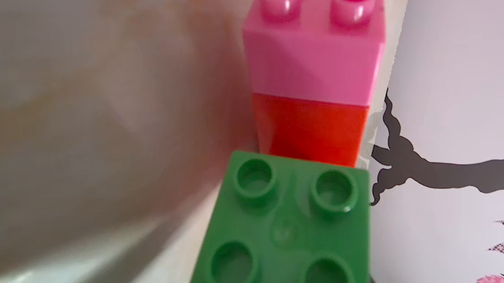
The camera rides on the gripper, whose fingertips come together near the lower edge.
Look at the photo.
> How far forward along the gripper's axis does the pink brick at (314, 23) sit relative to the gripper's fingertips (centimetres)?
Around 0.6 cm forward.
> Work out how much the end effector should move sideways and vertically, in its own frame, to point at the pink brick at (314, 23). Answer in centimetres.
It's 0.7 cm right and 7.4 cm up in the gripper's frame.
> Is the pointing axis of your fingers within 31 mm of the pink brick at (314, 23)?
no
